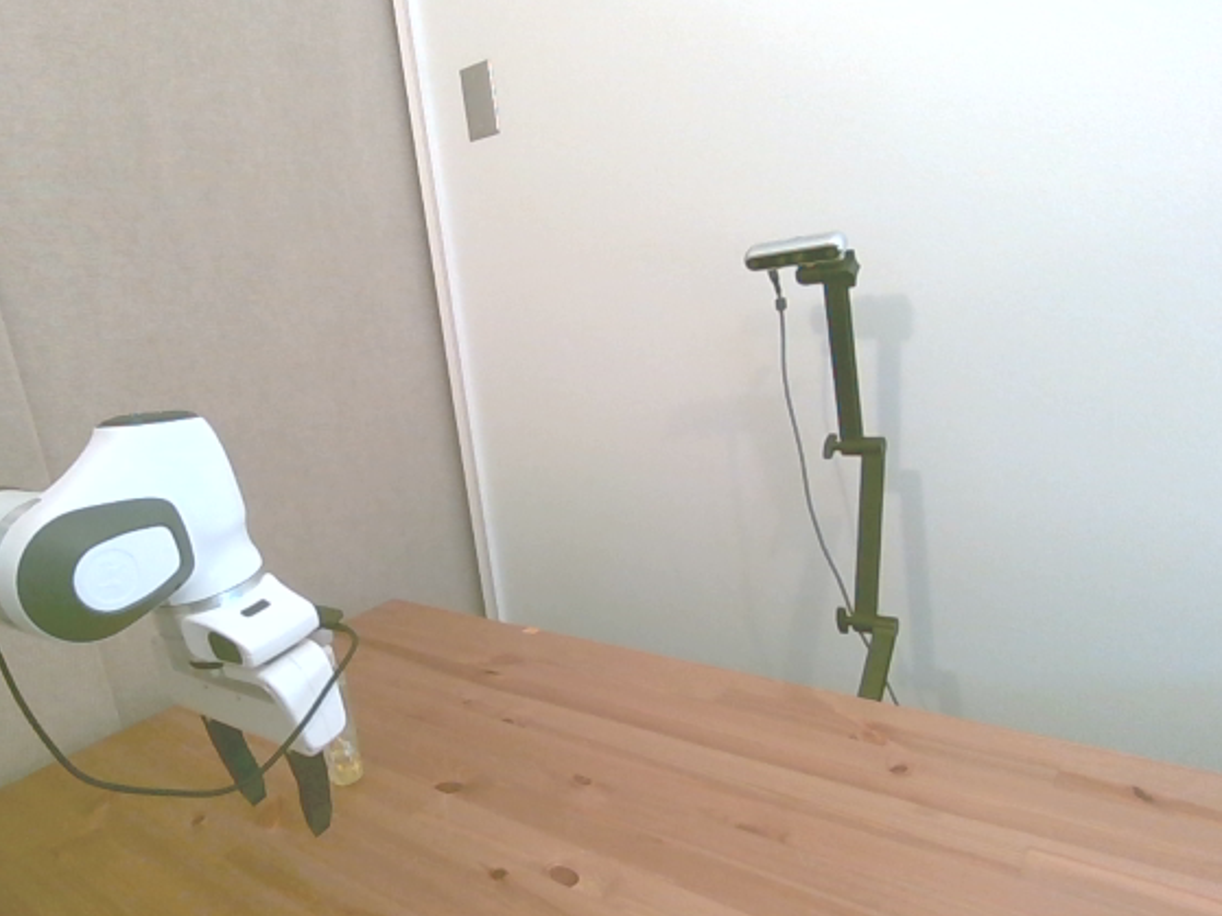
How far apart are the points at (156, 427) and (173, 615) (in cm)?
13.5
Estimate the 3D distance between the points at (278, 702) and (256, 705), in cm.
3.2
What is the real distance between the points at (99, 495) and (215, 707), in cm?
21.7
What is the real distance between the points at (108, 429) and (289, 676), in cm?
20.7
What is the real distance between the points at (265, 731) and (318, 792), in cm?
7.0
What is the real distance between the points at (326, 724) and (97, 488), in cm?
22.4
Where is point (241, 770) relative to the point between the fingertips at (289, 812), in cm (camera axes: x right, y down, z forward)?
-4.3, -3.2, 0.9
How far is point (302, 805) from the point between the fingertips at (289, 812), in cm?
5.6
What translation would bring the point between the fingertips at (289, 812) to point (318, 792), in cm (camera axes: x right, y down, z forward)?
3.4, -3.1, -4.5
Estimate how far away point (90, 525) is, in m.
0.531
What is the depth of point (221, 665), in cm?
64.3
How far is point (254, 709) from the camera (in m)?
0.648
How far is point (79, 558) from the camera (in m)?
0.522
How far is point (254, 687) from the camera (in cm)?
64.0
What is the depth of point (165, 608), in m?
0.618
